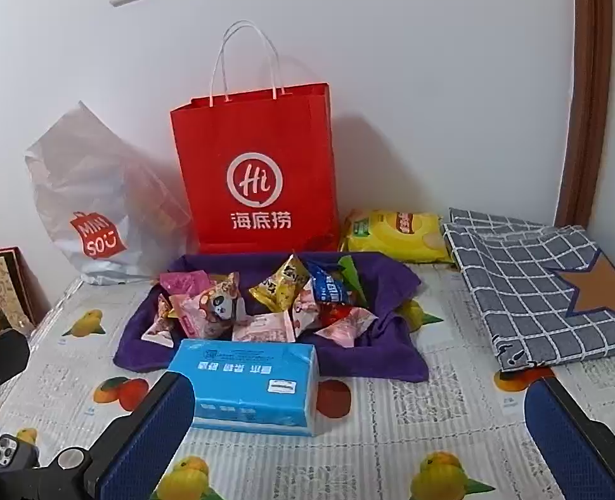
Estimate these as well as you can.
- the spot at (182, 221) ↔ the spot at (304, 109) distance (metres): 0.293
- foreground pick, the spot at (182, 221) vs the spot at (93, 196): spot at (93, 196)
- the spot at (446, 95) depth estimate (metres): 0.592
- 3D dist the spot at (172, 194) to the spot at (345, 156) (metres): 0.308
